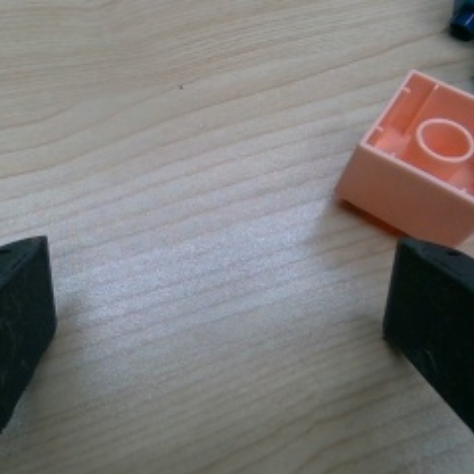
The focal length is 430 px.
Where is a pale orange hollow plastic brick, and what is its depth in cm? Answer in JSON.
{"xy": [427, 175], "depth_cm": 9.2}
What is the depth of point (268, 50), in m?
0.15
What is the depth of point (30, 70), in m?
0.14
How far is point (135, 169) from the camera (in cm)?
12.4
